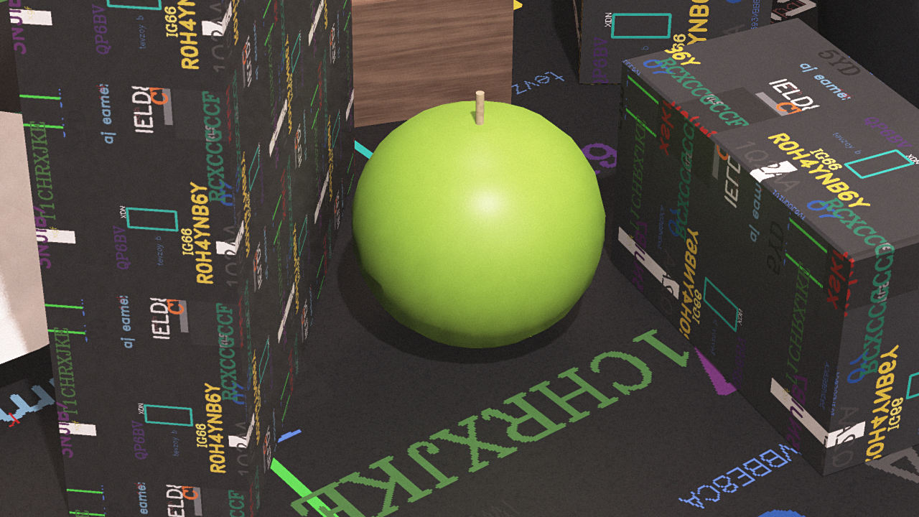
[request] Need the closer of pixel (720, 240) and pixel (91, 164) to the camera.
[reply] Pixel (91, 164) is the nearer one.
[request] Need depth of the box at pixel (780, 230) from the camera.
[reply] Depth: 60.7 cm.
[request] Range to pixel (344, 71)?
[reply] 70.8 cm.
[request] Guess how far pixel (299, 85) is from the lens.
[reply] About 62.2 cm from the camera.
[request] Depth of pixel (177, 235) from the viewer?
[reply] About 54.5 cm from the camera.
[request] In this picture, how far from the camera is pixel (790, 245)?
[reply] I'd say 60.4 cm.
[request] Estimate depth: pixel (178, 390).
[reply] I'd say 57.2 cm.
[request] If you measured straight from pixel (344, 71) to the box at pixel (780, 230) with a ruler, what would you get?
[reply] 16.9 cm or so.
